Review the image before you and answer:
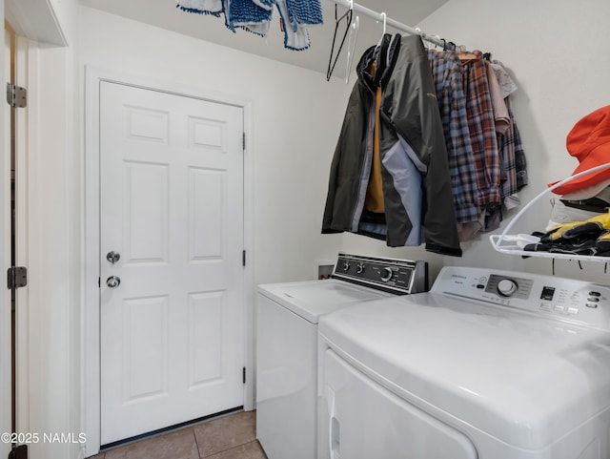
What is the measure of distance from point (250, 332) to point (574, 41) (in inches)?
87.7

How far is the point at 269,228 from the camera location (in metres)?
2.15

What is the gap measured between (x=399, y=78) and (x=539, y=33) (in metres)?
0.67

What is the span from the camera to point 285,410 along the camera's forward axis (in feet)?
4.39

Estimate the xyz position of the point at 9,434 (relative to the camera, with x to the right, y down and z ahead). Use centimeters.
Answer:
(-105, 73, 106)

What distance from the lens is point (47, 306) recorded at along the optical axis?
128cm

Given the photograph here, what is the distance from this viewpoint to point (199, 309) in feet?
6.36

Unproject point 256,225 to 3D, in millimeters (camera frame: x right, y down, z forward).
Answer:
(-338, -27, 2107)

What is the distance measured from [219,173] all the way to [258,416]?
1.50 m

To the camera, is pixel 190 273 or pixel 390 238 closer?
pixel 390 238

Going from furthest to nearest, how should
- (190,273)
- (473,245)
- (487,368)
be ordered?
(190,273) → (473,245) → (487,368)

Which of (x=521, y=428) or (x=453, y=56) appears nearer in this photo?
(x=521, y=428)

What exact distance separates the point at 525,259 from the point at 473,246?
25 cm

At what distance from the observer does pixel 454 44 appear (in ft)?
4.91

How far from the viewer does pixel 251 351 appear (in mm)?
2070

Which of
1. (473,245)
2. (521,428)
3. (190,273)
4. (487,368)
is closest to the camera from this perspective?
(521,428)

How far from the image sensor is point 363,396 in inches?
31.4

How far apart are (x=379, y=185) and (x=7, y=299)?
5.25 ft

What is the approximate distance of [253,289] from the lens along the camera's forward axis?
2.09 m

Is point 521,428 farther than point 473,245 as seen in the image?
No

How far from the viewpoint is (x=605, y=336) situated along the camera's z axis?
2.71 ft

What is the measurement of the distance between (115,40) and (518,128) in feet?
7.14

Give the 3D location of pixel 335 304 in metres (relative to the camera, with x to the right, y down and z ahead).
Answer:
(0.13, 0.32, 1.27)
